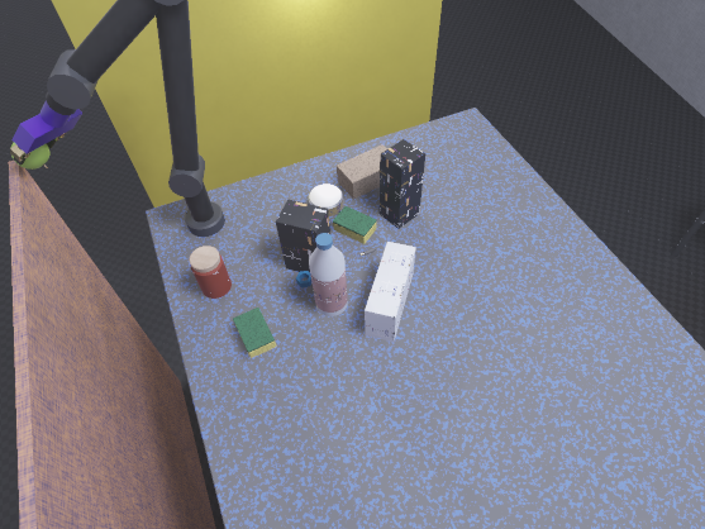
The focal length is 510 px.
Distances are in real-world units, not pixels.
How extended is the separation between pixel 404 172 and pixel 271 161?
699 mm

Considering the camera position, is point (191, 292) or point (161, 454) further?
point (161, 454)

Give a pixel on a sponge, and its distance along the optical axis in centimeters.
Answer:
(355, 224), 118.3 centimeters

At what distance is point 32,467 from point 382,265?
0.666m

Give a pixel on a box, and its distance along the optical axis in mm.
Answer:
(300, 232), 1027 mm

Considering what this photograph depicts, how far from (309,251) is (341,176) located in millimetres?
290

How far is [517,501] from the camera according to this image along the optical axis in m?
0.846

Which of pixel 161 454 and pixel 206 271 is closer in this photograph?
pixel 206 271

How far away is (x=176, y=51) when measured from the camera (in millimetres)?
867

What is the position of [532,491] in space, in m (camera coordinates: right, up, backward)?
(0.300, -0.379, -0.855)

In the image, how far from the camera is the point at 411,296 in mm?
1098

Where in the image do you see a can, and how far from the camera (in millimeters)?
(327, 198), 1235 millimeters

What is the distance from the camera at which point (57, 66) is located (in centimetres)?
86.4

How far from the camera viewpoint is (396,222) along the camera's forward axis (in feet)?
3.938

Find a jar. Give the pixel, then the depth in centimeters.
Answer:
(210,272), 103.8 centimeters

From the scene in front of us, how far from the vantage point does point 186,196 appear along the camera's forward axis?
1118 mm

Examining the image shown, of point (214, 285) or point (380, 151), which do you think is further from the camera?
point (380, 151)

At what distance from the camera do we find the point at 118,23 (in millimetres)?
813

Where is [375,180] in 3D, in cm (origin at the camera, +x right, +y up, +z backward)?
(5.6, 20.7, -127.2)

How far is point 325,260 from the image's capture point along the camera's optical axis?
0.944 m

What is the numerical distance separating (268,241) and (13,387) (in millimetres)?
1460
